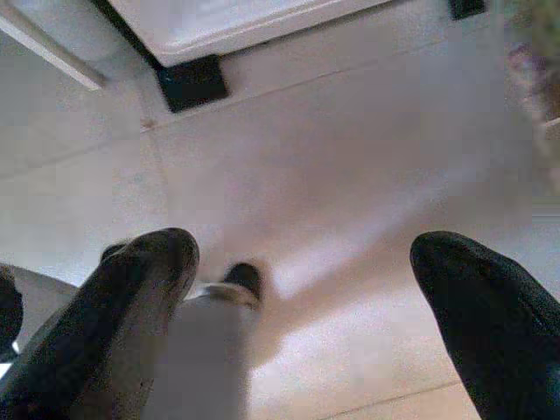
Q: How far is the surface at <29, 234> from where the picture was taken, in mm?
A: 655 mm
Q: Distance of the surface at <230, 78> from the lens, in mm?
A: 641 mm
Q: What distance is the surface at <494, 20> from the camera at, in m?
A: 0.632 m
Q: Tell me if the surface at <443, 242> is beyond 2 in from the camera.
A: yes
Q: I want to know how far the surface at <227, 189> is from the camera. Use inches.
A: 25.0 in
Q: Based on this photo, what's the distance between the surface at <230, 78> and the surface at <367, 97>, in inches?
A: 9.8 in
